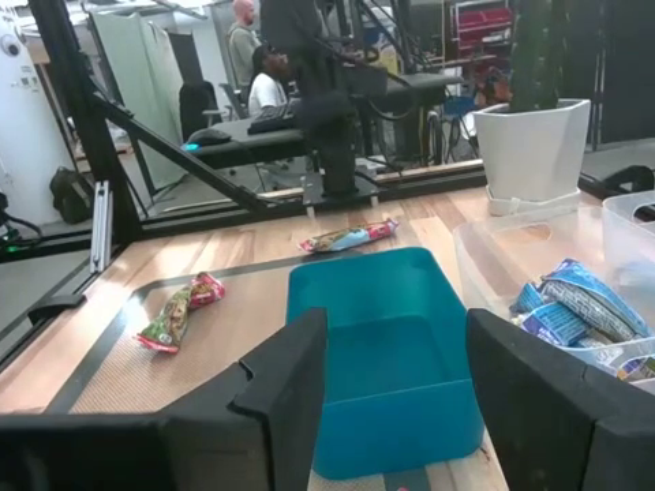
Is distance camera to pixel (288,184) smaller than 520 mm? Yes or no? no
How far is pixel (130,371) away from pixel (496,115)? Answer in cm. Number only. 50.5
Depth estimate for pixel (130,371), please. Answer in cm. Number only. 42.0
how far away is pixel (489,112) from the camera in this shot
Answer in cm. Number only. 58.9
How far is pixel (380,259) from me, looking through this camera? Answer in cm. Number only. 40.5
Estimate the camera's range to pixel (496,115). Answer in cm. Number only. 55.0
